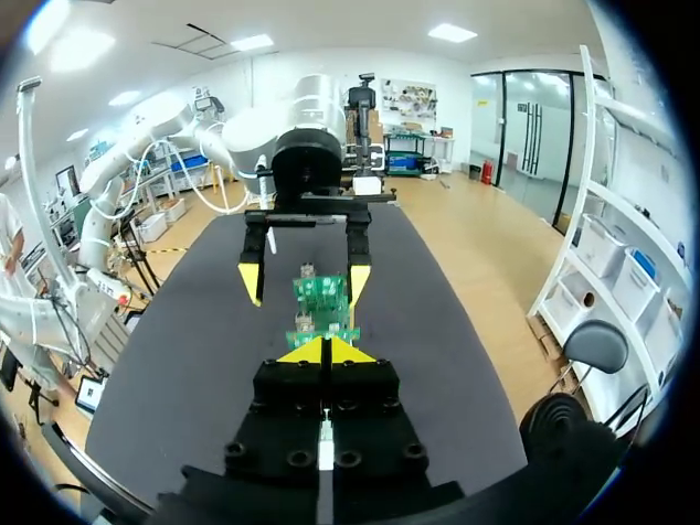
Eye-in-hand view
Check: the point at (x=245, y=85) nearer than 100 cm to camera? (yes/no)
no
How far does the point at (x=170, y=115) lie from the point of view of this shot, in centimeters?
37.9
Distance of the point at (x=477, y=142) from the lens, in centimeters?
376.5
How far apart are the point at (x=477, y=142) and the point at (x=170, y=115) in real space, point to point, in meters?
5.009
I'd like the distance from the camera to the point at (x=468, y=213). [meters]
2.520
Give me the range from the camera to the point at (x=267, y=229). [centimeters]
24.4
